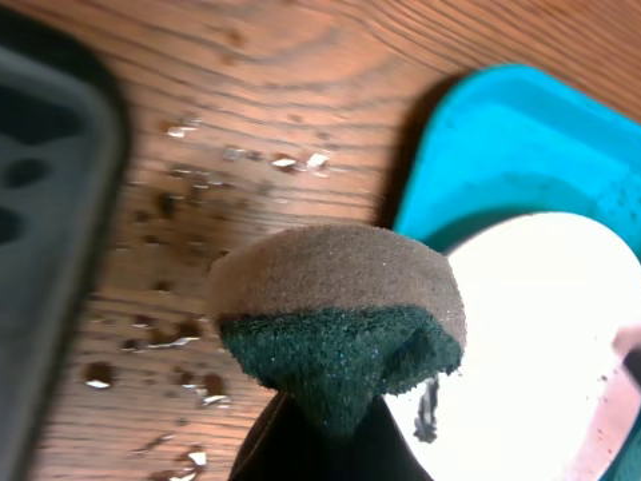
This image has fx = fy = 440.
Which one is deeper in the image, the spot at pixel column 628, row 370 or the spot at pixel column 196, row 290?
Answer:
The spot at pixel column 628, row 370 is the farther one.
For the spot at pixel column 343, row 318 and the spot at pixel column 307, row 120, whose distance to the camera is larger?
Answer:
the spot at pixel column 307, row 120
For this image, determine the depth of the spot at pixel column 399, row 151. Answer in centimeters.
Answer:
19.3 cm or so.
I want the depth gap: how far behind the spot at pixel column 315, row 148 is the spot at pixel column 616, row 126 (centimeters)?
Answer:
3.2 cm, approximately.
